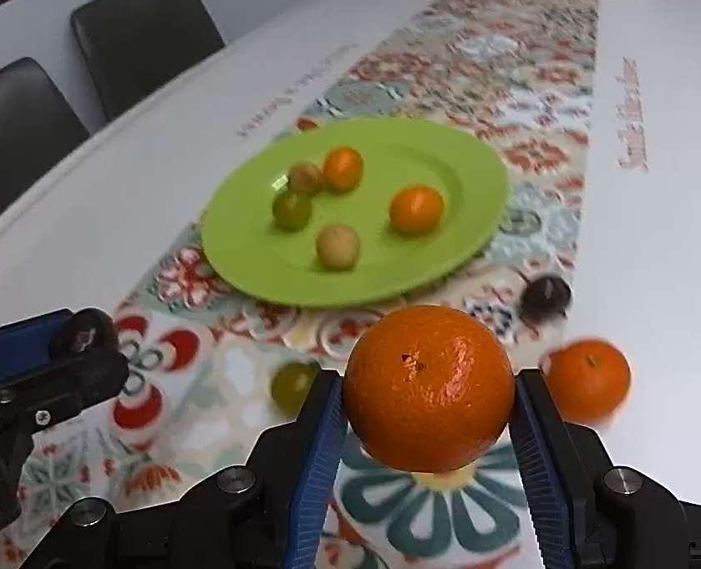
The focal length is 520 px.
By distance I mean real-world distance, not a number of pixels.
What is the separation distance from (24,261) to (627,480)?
499 mm

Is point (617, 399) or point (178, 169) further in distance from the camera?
point (178, 169)

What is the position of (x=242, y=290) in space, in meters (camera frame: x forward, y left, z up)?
(0.300, 0.064, -0.004)

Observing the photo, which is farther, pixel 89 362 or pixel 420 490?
pixel 420 490

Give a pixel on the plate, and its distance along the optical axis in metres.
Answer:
(463, 170), 0.358 metres

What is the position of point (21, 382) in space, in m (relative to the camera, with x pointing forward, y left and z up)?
(0.125, 0.096, -0.030)

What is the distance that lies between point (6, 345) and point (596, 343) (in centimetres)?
24.1

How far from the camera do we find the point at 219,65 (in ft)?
2.330

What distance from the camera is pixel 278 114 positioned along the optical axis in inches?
20.78

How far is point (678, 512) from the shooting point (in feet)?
0.200

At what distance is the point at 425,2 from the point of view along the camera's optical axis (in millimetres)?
806

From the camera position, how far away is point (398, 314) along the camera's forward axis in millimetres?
118

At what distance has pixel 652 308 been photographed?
0.255 meters

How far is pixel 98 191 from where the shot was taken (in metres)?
0.482

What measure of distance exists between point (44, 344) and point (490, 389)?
0.505 feet

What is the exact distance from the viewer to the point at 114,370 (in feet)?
0.524

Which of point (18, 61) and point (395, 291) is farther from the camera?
point (18, 61)

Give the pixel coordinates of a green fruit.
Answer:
(293, 383)

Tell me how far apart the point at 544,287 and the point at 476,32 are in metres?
0.519
